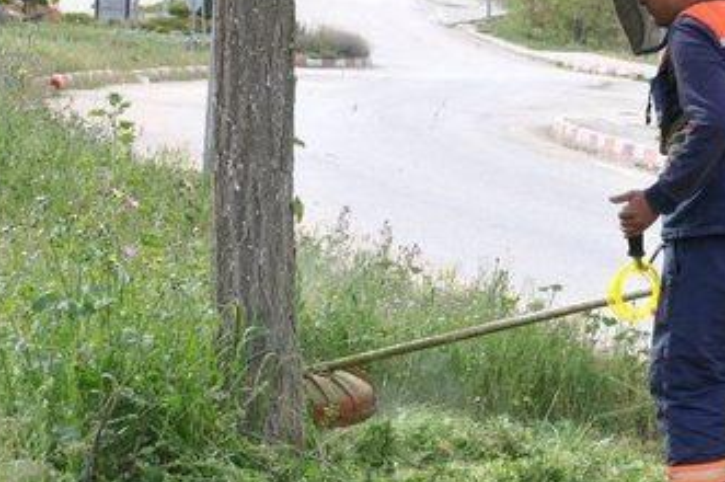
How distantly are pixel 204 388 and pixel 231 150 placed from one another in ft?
2.13

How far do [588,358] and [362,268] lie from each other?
1.39 m

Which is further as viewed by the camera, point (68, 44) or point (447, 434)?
point (68, 44)

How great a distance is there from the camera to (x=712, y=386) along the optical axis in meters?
4.87

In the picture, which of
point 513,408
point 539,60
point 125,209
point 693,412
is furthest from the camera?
point 539,60

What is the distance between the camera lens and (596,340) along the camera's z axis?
7211mm

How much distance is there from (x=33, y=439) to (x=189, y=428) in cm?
41

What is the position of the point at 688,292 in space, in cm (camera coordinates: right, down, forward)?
(86, 14, 487)

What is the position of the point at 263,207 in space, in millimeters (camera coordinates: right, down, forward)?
(-265, -92, 5059)

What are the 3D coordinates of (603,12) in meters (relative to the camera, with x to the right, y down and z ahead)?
(6.96, -6.63, 53.46)

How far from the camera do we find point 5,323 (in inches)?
218

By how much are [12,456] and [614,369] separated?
286cm

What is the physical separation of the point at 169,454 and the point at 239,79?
1.01 metres

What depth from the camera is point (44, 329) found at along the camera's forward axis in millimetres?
5078

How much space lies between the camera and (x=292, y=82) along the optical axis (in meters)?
5.10

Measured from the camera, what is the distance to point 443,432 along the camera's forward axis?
218 inches

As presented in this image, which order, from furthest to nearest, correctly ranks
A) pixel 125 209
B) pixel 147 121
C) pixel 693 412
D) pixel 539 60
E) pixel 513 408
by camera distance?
pixel 539 60 > pixel 147 121 > pixel 125 209 > pixel 513 408 > pixel 693 412

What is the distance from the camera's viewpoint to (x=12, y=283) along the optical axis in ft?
20.0

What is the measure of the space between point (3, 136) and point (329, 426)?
6100 mm

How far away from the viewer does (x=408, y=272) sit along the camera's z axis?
811 cm

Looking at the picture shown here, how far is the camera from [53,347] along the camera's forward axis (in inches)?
197

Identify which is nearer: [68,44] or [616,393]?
[616,393]

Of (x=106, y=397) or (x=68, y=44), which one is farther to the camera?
(x=68, y=44)
